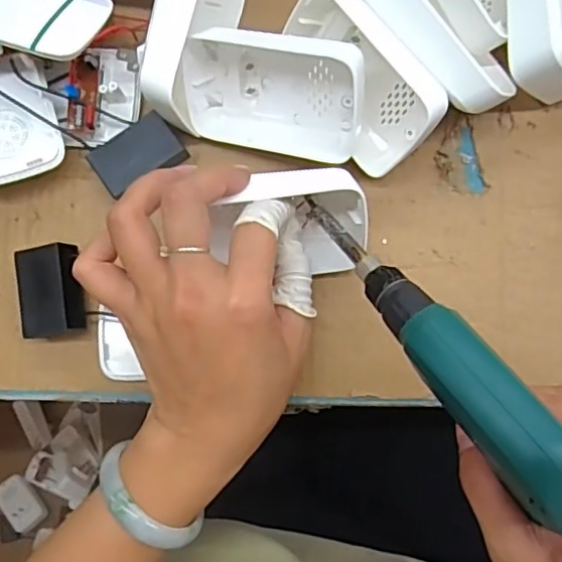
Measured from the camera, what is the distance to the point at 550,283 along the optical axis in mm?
331

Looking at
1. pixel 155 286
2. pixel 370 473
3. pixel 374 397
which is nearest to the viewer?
pixel 155 286

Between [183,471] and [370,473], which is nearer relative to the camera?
[183,471]

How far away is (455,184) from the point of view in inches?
13.46

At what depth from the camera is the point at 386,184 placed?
34.5 cm

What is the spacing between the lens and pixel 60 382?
34.3cm

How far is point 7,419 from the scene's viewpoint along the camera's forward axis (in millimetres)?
1138

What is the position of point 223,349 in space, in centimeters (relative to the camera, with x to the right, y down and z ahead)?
(-2.5, 3.0, 26.2)

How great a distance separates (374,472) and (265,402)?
232mm

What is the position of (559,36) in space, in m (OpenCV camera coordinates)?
(0.136, -0.119, 0.290)

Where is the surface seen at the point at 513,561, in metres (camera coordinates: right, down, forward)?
(0.100, 0.121, 0.253)

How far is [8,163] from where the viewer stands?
0.329 meters

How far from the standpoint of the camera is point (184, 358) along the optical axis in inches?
10.55

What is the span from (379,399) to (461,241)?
101 millimetres

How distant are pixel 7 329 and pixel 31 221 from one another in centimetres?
6.3

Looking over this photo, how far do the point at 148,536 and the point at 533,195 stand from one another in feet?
0.896

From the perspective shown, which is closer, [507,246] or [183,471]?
[183,471]

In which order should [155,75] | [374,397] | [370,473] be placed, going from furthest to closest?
[370,473] > [374,397] > [155,75]

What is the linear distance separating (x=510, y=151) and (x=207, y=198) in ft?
0.607

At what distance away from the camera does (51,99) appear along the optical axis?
34.1 cm

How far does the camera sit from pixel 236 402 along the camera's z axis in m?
0.270

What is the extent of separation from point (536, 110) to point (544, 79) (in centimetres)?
3.9
